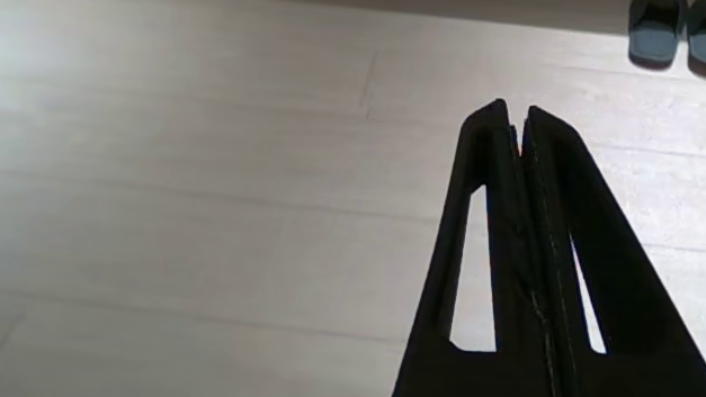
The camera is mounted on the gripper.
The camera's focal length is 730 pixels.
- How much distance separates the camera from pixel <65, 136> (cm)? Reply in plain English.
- Close to 114.6 centimeters.
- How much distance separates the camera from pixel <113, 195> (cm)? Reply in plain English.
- Close to 106.0 centimeters.
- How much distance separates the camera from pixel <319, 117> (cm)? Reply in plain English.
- Close to 116.0 centimeters.
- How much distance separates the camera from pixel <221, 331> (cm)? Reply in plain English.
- Close to 89.3 centimeters.
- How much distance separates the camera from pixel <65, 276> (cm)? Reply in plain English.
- Close to 96.0 centimeters.
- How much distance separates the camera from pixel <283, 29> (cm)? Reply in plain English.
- Close to 132.4 centimeters.
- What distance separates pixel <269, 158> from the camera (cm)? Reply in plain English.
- Depth: 109.7 centimeters.
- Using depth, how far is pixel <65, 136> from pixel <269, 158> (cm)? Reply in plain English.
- roughly 30.8 centimeters
